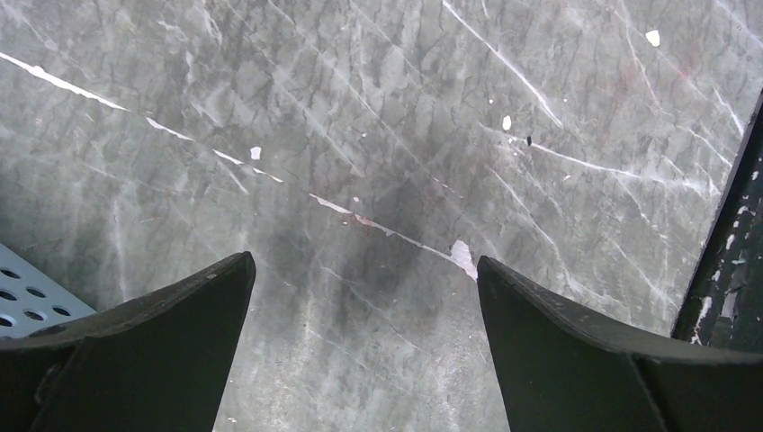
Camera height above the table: 8.4 inches
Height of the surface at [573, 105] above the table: 0.0 inches
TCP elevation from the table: 2.5 inches
